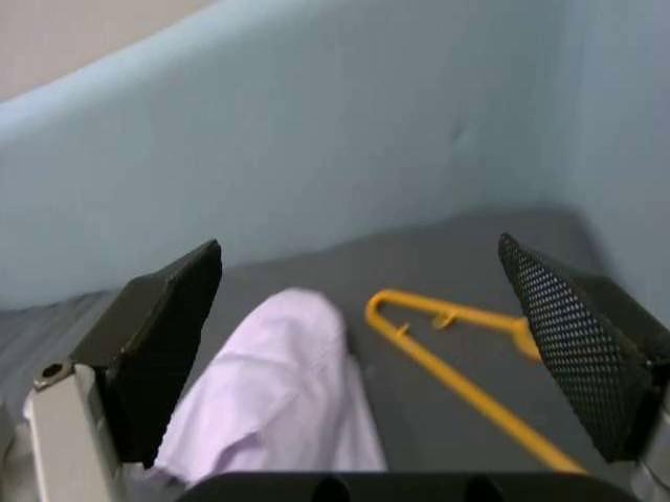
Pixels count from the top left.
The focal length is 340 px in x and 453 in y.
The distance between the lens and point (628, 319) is 7.9 cm.
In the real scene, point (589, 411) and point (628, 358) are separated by 1.7 cm, point to point.
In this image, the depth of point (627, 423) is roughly 7.4 cm.
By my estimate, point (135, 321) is 8.3 cm from the camera.
